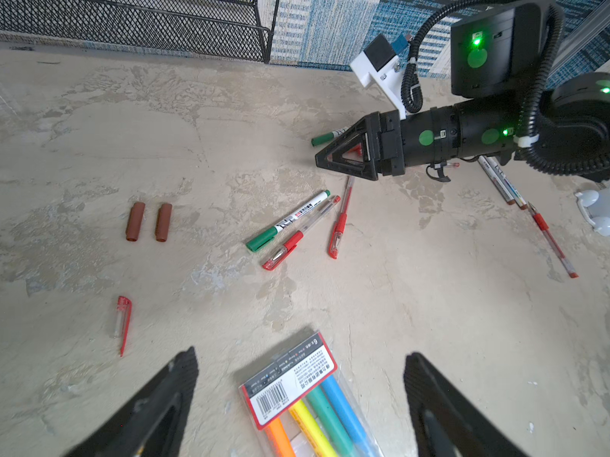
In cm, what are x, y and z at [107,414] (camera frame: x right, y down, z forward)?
(-17.0, 15.0, 22.1)

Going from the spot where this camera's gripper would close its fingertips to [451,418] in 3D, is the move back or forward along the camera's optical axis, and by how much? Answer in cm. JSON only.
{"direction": "back", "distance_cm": 2.0}

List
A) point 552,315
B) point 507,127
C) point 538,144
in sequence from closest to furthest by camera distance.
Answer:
point 538,144, point 507,127, point 552,315

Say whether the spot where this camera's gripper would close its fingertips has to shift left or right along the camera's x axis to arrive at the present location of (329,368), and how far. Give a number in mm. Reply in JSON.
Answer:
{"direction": "right", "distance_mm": 27}

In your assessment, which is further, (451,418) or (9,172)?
(9,172)

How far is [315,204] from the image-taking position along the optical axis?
358 mm

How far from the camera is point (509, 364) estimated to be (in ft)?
1.138

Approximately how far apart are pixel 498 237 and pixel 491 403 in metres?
0.242

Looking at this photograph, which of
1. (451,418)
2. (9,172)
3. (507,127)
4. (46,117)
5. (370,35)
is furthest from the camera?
(370,35)

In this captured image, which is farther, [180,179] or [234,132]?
[234,132]

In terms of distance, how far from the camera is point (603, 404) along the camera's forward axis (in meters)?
0.362

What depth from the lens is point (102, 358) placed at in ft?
0.769

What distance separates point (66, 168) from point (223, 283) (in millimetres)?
226

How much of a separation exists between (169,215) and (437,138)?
0.312 meters

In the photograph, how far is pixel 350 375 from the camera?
287 mm

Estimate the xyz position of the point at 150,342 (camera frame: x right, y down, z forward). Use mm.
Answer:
(-151, 104, 249)

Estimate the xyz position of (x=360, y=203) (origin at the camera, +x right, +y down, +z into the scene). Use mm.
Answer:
(82, -36, 388)

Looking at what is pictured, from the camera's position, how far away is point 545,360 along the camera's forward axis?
0.365 m

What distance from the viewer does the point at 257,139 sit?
386 mm

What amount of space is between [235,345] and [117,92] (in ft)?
1.192

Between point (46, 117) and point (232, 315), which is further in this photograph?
point (46, 117)

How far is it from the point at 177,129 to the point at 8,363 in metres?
0.288

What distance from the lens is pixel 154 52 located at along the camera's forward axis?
0.402m

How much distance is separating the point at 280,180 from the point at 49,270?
0.268 metres

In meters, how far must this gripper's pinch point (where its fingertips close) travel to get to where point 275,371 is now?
0.179

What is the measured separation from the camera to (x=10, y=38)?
0.345 meters

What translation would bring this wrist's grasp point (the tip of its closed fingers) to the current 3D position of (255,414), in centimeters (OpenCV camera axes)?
(-4.2, 10.8, 13.8)
